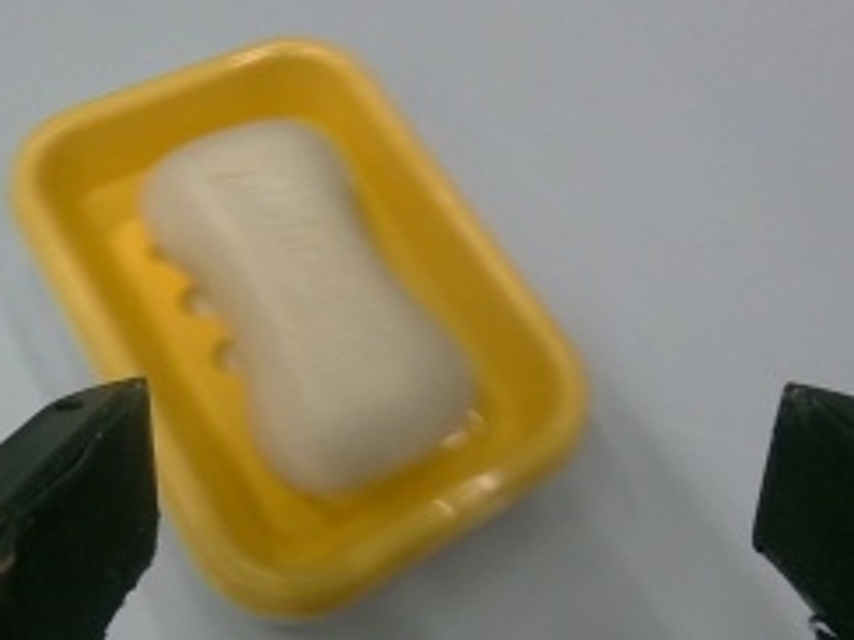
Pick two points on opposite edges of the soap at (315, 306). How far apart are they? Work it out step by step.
True span ≈ 8.8 cm
Endpoints: (225, 129), (398, 469)
Span in pixels = √((398 − 225)² + (469 − 129)²) = 381 px
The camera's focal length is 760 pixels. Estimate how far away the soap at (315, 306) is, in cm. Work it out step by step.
Distance from the camera = focal length × true span / span in pixels = 760 × 8.8 / 381 = 17.6 cm
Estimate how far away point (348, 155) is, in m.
0.202
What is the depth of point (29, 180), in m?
0.171
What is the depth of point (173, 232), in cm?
17.2
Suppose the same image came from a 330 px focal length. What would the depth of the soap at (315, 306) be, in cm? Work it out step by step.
Distance from the camera = focal length × true span / span in pixels = 330 × 8.8 / 381 = 7.6 cm
